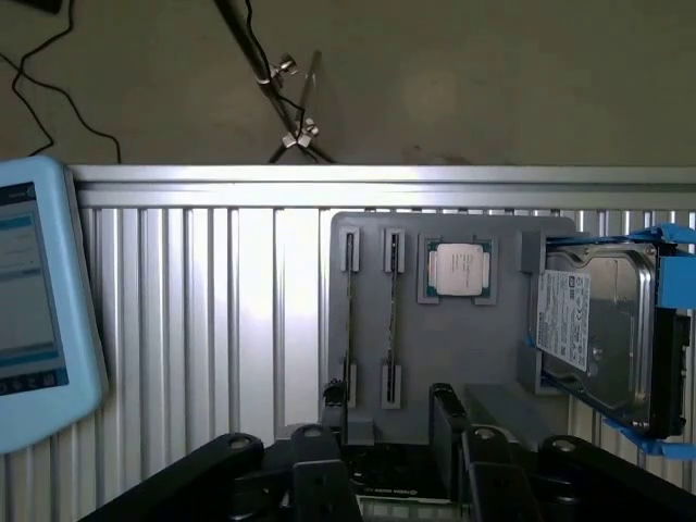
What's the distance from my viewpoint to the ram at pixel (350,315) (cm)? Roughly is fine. Roughly 36 centimetres from the viewpoint.
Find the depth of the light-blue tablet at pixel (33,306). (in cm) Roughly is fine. Depth: 33 centimetres.
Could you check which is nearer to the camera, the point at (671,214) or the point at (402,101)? The nearer one is the point at (671,214).
